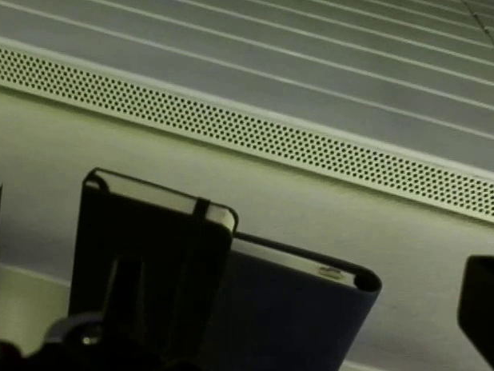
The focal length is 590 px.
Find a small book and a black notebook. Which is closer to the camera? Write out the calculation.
Small book: at (294, 300), depth ≈ 27.6 cm
Black notebook: at (149, 224), depth ≈ 24.9 cm
Depths: 24.9 < 27.6
Closer: black notebook
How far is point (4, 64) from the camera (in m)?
0.457
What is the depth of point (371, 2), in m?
0.781
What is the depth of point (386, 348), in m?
0.337
